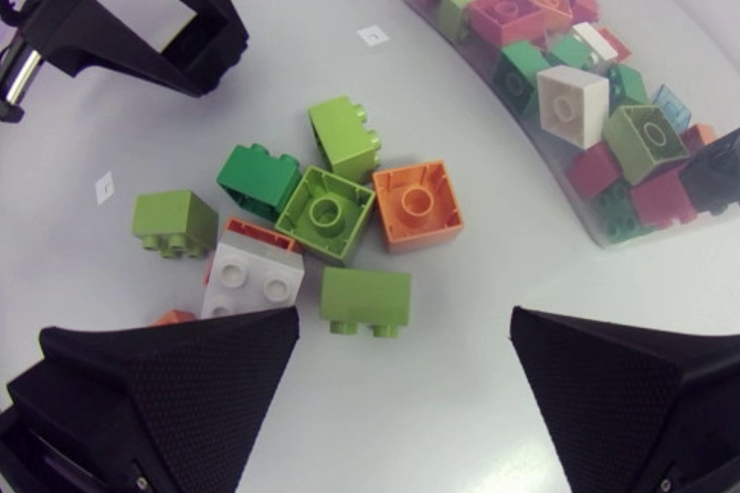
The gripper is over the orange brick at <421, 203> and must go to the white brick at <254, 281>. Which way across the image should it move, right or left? Left
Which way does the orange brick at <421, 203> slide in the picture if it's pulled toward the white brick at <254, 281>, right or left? Left
